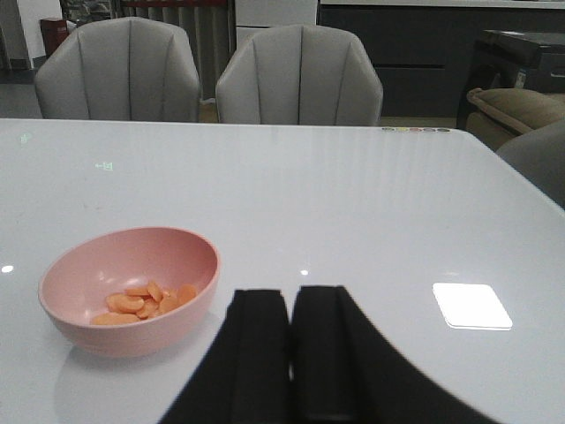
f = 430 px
**Question:** Is the bowl at (116, 261) more than 19 cm wide, edge to edge? True or false?
**Answer:** false

**Question:** Can you tell how far the bowl at (116, 261) is from the camera?
**Answer:** about 39.2 cm

